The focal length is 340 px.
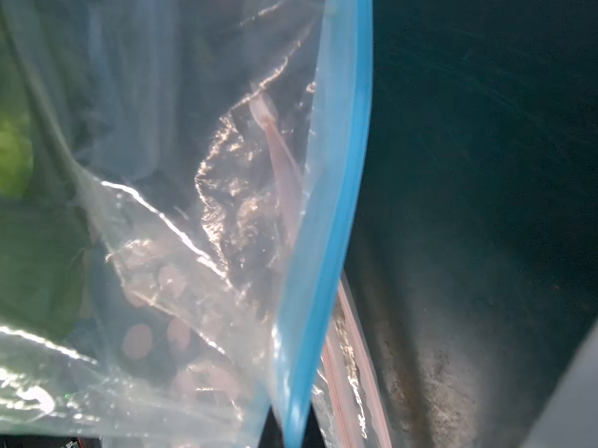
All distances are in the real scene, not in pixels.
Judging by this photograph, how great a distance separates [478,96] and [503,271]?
68 mm

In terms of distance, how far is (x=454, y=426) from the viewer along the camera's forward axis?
153mm

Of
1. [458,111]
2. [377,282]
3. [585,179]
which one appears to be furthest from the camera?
[377,282]

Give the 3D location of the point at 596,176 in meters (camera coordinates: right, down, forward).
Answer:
(0.104, -0.015, 0.126)

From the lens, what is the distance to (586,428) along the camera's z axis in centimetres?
12.8

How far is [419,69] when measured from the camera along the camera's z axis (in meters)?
0.158

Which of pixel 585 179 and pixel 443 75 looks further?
pixel 443 75

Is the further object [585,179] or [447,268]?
[447,268]

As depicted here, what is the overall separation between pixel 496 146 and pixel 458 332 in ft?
0.246

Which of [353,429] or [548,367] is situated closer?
[548,367]

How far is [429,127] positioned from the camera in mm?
157

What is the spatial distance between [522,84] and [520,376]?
0.107 meters

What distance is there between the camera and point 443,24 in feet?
0.495

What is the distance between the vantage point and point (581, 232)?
128mm

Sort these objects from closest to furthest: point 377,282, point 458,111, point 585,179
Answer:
point 585,179
point 458,111
point 377,282

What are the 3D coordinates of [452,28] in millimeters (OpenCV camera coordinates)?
(65, -77, 149)

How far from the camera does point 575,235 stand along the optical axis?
0.424 feet

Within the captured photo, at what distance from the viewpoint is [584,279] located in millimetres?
128

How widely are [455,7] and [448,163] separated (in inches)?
2.38

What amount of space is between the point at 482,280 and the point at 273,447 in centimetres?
11.3

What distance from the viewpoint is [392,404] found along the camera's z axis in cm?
16.9

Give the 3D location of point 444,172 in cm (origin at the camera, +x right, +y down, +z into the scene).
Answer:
(6.4, -2.1, 15.4)

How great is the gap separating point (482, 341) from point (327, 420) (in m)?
0.093
